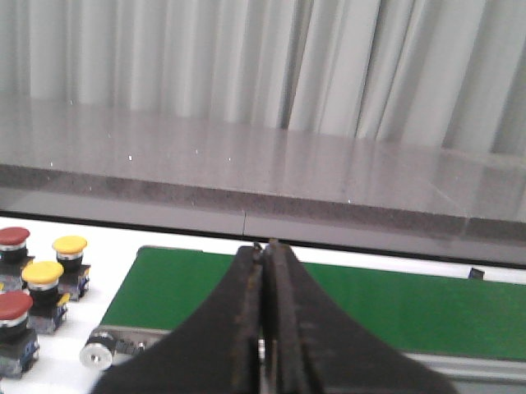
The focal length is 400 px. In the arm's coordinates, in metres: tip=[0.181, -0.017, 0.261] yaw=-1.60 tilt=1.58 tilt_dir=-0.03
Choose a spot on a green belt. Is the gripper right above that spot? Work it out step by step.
Green belt: pixel (394, 304)
Going straight down, the gripper lands: below the image
Gap right in the image: about 0.183 m
Gap up in the image: about 0.281 m
Image right, in the arm's axes = (cos(yaw), sin(yaw)) = (cos(-1.60), sin(-1.60)) = (-0.029, -1.000)
Image up, in the arm's axes = (-sin(yaw), cos(yaw)) = (1.000, -0.029)
Move = gap right * image right + gap up * image up = 0.183 * (-0.029, -1.000) + 0.281 * (1.000, -0.029) = (0.276, -0.191) m
Goal = tip + move = (0.181, -0.017) + (0.276, -0.191) = (0.457, -0.208) m
Distance to move = sqrt(0.276^2 + (-0.191)^2) = 0.336 m
Lined up (within 0.02 m)? 0.336 >= 0.02, so no
